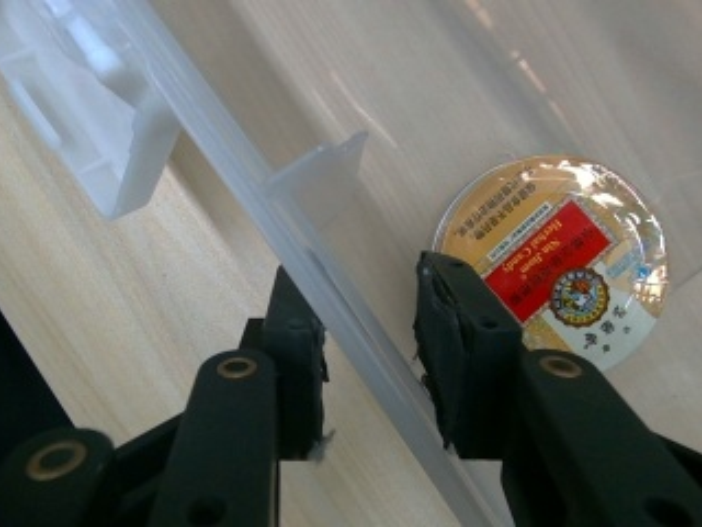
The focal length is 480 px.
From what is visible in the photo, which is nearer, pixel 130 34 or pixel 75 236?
pixel 130 34

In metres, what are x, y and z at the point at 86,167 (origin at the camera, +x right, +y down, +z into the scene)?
(-0.062, -0.022, 0.108)

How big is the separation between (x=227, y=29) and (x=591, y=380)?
0.163 metres

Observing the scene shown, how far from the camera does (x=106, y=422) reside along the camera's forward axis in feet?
0.554

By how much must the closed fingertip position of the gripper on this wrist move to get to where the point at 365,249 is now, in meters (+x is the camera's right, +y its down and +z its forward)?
(0.002, -0.012, 0.058)

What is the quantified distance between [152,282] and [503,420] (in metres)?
0.137

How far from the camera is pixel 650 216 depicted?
148 mm

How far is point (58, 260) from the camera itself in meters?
0.168

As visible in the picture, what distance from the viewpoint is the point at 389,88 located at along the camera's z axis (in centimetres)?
17.1

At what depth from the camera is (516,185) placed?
0.146 metres

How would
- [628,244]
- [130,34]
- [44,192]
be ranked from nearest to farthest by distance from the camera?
[130,34]
[628,244]
[44,192]

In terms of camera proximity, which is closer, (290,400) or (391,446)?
(290,400)

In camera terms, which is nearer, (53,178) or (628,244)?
(628,244)

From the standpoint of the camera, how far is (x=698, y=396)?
0.176 meters

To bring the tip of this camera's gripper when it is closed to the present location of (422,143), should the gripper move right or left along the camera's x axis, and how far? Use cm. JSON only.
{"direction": "right", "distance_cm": 2.2}

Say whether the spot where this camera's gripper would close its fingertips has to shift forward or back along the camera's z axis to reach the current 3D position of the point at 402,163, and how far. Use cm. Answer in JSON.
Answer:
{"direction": "forward", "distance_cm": 5.9}

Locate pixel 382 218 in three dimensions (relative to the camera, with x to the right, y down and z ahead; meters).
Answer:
(0.011, -0.016, 0.171)

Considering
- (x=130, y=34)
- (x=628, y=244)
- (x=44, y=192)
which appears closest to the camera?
(x=130, y=34)

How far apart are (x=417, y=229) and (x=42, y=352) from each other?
0.471ft

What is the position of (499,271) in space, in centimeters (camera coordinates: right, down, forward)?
(4.4, 0.2, 14.6)

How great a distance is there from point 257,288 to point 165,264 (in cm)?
3.5

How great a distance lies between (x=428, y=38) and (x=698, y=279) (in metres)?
0.130

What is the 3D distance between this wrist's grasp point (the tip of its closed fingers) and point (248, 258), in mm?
70

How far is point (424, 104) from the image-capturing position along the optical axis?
171 millimetres

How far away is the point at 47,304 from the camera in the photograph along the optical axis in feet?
0.550

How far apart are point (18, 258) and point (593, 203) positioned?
0.642 ft

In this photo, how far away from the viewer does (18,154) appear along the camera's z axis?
0.547 ft
